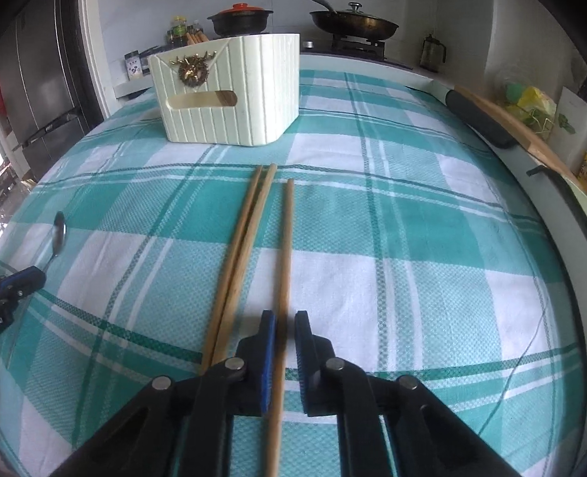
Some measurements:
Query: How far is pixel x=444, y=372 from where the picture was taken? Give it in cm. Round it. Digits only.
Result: 10
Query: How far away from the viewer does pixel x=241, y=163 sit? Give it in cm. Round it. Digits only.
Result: 22
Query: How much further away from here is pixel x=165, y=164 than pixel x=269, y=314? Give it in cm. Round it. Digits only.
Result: 11
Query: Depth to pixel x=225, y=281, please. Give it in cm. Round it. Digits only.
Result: 13
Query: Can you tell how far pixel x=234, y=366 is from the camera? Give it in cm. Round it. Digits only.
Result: 7
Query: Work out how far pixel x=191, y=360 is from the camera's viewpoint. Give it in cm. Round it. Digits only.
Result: 11
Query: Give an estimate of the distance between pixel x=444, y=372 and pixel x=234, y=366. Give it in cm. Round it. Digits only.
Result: 12
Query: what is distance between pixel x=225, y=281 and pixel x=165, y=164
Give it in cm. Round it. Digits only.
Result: 18
